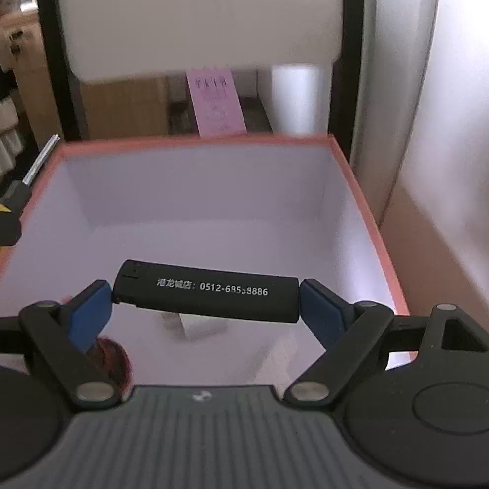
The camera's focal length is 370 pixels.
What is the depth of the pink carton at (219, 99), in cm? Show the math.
Physical size ~ 15.8 cm
Endpoints: (193, 106), (237, 96)
Apparent size = sqrt((237 - 193)**2 + (106 - 96)**2) = 45 px
Distance from the camera = focal length * physical size / apparent size = 370 * 15.8 / 45 = 129.9 cm
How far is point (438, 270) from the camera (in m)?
0.290
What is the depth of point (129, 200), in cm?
43.8
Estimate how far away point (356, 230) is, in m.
0.312
